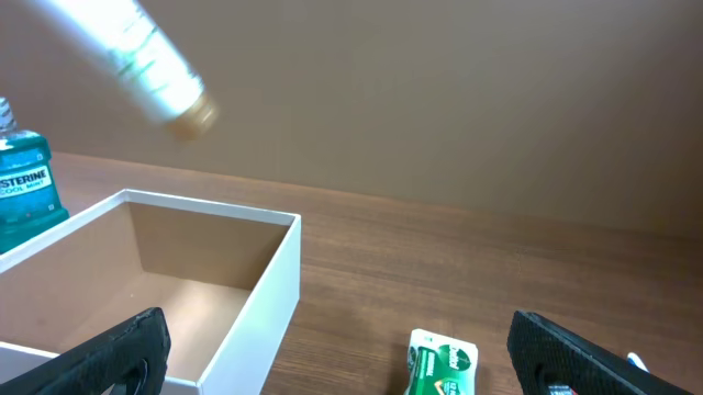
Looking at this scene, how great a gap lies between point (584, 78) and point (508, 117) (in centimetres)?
11.3

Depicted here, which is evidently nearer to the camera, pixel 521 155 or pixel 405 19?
pixel 405 19

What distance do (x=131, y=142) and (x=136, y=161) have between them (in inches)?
1.56

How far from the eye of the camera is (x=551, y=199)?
591 millimetres

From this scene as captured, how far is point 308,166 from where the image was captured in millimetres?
638

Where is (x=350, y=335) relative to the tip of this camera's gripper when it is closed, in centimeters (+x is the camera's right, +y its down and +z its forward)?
(0.3, 9.8, 24.5)

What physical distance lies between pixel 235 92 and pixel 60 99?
1.163ft

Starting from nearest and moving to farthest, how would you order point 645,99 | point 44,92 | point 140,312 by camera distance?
1. point 140,312
2. point 645,99
3. point 44,92

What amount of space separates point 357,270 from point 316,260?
2.08 inches

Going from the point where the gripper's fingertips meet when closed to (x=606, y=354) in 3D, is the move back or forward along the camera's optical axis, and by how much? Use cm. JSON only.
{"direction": "back", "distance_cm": 2.7}

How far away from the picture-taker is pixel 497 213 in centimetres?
60.9

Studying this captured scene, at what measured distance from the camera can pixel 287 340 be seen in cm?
32.8

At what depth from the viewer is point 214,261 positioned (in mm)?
375

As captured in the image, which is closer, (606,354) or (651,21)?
(606,354)

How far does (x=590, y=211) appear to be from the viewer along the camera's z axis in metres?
0.589

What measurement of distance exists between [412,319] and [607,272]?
301mm

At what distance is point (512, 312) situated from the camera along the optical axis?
0.387 m

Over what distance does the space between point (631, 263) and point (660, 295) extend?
6.8 centimetres

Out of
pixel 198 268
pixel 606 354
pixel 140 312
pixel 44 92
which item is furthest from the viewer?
pixel 44 92

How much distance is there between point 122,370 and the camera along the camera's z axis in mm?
74

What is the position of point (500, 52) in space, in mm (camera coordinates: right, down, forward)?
(220, -208, 511)

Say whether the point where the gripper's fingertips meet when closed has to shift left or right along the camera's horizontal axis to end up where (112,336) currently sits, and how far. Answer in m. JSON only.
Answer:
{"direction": "left", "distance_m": 0.049}

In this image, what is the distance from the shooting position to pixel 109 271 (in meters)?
0.346

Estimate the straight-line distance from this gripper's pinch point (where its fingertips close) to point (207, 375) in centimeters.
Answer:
12.5

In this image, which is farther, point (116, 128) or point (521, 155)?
point (116, 128)

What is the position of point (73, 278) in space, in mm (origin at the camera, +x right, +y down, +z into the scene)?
(-238, 71, 306)

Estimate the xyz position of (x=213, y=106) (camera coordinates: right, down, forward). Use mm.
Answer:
(-234, -156, 618)
